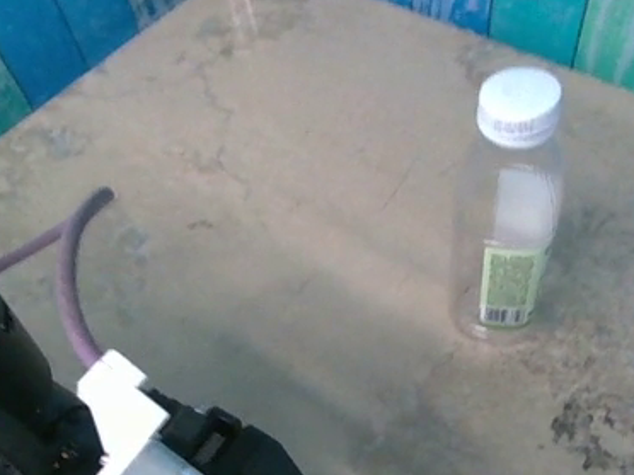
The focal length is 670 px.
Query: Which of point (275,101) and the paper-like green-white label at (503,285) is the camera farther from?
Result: Point (275,101)
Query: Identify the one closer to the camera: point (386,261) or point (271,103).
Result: Point (386,261)
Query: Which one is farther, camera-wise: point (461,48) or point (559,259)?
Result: Point (461,48)
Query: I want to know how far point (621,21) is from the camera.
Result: 59.1 cm
